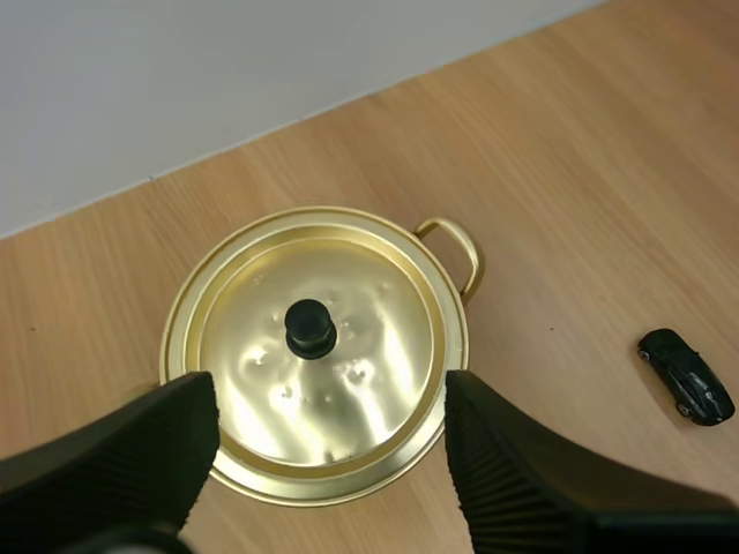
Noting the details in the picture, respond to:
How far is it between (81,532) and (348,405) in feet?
0.548

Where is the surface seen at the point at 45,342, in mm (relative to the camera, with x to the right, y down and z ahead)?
(-238, 48, 319)

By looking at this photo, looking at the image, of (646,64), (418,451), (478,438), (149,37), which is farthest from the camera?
(646,64)

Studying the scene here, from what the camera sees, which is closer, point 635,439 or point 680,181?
point 635,439

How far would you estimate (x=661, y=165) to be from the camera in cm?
38.8

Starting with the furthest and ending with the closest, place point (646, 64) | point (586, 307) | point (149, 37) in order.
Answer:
point (646, 64) > point (586, 307) > point (149, 37)

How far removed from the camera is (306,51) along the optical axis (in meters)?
0.349

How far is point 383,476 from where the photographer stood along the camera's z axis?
0.219 meters

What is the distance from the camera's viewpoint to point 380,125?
402 mm

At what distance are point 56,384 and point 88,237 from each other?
11.6 cm

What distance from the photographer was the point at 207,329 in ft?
0.825

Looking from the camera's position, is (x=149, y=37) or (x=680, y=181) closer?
(x=149, y=37)

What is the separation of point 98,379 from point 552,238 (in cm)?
35.1

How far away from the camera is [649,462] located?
288 mm

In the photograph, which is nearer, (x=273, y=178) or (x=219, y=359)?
(x=219, y=359)

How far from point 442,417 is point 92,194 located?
32.7 centimetres

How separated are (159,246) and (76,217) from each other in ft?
0.258

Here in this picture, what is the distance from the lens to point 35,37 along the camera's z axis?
0.831 feet

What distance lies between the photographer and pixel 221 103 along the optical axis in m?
0.350

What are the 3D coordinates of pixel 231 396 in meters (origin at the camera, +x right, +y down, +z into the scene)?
(-0.077, 0.063, 0.235)

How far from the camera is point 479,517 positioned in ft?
0.301

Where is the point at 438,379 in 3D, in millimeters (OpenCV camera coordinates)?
(32, 55, 240)

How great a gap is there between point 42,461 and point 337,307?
0.184 meters
